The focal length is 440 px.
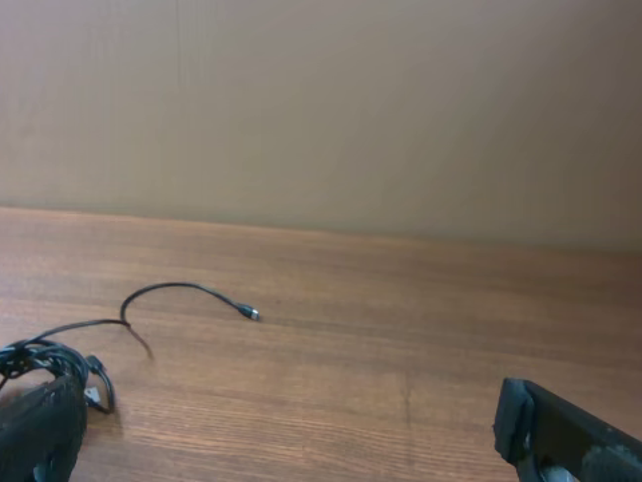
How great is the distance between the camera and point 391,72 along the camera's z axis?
553 mm

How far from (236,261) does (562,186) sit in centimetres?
45.2

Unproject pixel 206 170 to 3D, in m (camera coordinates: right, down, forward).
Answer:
(-0.165, -0.101, 0.617)

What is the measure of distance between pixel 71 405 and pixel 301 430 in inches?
9.90

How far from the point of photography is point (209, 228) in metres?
0.61

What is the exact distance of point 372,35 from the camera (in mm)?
535

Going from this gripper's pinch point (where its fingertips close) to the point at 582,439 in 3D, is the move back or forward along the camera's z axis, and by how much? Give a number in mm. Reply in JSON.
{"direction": "back", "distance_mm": 22}

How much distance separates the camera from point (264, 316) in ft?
1.42

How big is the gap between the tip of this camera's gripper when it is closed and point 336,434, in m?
0.24

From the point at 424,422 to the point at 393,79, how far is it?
0.41 metres

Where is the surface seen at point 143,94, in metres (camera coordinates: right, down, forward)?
(-0.240, -0.199, 0.574)

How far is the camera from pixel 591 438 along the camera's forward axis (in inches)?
2.78

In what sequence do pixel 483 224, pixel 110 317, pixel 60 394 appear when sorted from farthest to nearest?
pixel 483 224 → pixel 110 317 → pixel 60 394

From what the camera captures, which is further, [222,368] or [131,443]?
[222,368]

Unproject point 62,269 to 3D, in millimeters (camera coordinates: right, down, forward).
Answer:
(-299, 33, 484)

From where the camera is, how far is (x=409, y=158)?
0.60 meters

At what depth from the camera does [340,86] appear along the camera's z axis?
0.56 metres

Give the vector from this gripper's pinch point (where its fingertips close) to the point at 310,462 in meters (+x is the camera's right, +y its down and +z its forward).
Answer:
(-0.002, 0.114, 0.195)

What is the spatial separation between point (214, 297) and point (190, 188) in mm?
236

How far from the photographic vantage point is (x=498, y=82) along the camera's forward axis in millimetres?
554

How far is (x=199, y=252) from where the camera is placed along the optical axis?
0.55 metres

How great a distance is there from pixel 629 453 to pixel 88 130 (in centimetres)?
67.8

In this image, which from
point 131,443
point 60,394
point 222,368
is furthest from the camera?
point 222,368

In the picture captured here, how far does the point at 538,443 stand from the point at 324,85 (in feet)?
1.76

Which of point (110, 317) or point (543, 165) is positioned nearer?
point (110, 317)

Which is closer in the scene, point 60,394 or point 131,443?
point 60,394

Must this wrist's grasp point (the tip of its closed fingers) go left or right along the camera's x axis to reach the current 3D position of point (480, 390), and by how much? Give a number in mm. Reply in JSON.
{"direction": "right", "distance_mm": 136}
